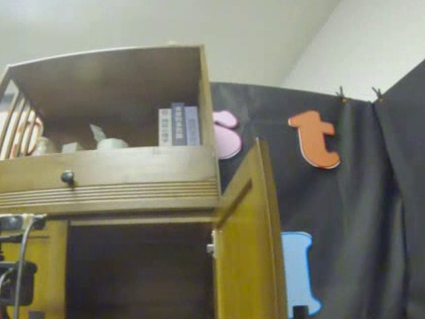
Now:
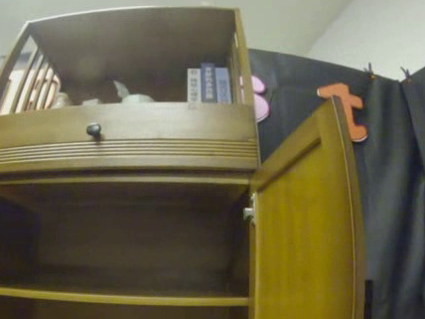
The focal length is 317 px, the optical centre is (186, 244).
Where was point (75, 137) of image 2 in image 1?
[52, 184]
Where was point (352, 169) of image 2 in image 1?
[275, 205]
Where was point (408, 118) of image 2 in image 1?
[381, 138]
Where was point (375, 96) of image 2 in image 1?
[347, 120]
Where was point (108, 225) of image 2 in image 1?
[91, 261]
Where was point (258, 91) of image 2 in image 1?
[230, 127]
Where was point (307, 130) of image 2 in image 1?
[243, 172]
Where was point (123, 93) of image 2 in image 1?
[99, 137]
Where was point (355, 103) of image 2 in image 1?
[327, 130]
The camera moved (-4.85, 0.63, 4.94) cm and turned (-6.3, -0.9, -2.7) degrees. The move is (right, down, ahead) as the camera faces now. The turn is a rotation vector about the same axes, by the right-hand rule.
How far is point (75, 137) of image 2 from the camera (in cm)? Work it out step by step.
In image 1: (52, 184)
Lens distortion: too large to triangulate
Depth by eye ~ 50.1 cm
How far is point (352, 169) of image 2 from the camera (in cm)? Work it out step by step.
In image 1: (275, 205)
Lens distortion: too large to triangulate
Depth by eye ~ 24.0 cm
